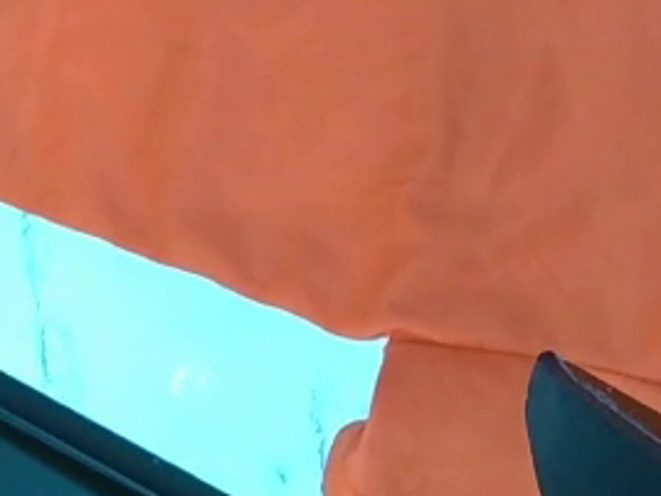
| more remote of pixel (112, 53) and pixel (529, 309) | Pixel (112, 53). |
| viewer distance to pixel (435, 467) | 12.4 inches. |
| pixel (400, 376) camera range | 12.5 inches. |
| camera range to pixel (181, 425) | 14.6 inches. |
